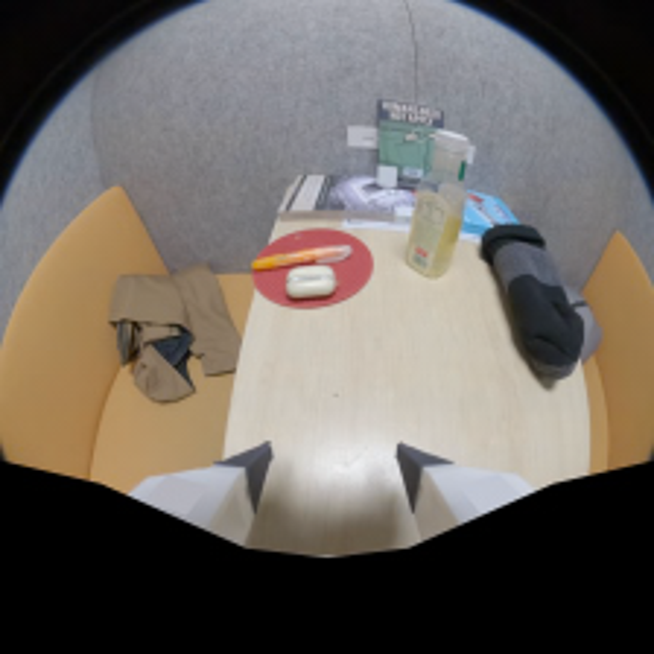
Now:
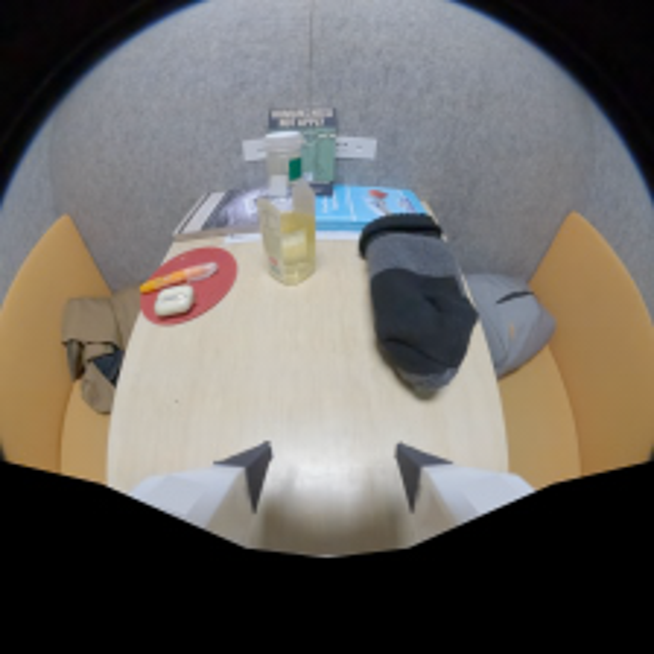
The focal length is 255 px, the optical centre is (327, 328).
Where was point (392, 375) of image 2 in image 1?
[528, 367]
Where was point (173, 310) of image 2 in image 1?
[312, 293]
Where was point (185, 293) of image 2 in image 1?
[326, 274]
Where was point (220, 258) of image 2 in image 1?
[350, 242]
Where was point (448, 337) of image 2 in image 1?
[575, 337]
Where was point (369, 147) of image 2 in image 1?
[468, 152]
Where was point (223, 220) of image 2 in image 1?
[337, 203]
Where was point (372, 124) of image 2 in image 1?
[471, 131]
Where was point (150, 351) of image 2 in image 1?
[285, 337]
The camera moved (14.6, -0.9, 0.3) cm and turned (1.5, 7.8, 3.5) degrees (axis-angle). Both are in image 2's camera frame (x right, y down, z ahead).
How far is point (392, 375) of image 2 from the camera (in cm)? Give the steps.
In image 1: (528, 367)
Lens distortion: too large to triangulate
Depth ≈ 26.8 cm
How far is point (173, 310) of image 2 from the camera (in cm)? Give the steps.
In image 1: (312, 293)
Lens distortion: too large to triangulate
Depth ≈ 29.9 cm
